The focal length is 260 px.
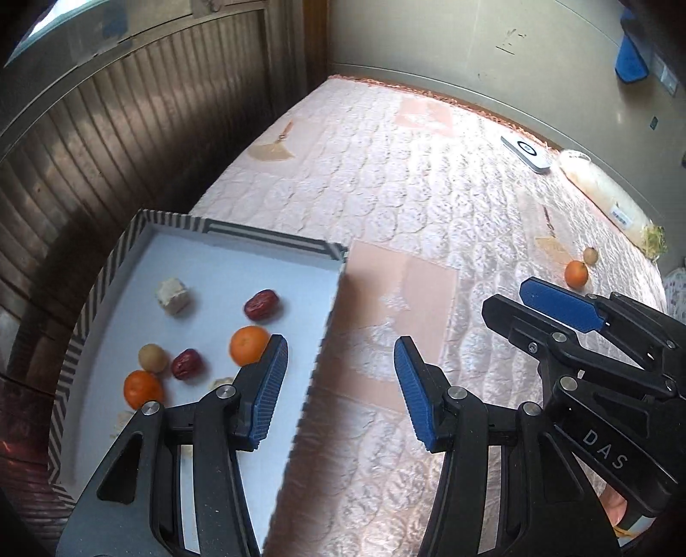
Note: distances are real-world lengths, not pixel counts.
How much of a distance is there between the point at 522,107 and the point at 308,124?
621 millimetres

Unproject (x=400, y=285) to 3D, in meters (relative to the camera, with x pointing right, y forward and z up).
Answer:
(0.051, 0.218, -0.004)

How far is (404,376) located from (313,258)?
0.440ft

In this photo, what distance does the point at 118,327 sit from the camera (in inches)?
7.34

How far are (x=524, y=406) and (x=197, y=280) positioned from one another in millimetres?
245

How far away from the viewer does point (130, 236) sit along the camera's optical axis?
0.206m

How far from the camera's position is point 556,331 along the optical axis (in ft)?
0.269

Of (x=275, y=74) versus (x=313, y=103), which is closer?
(x=313, y=103)

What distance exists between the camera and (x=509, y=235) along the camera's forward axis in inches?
10.00

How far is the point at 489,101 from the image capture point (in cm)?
51.2

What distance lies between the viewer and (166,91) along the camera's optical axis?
0.239 m

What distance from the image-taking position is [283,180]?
0.278 meters

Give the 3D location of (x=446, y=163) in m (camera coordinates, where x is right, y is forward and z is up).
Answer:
(0.144, 0.308, 0.156)

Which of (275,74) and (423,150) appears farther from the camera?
(275,74)

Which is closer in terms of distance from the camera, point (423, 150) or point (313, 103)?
point (423, 150)

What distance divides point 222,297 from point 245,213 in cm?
9.6

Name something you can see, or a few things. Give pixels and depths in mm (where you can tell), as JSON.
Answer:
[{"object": "dark slatted wooden wall", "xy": [107, 142]}, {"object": "grey wall", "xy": [471, 43]}, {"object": "striped shallow box", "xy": [107, 274]}, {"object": "tan longan", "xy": [152, 358], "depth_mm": 160}]

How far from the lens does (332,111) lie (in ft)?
1.209
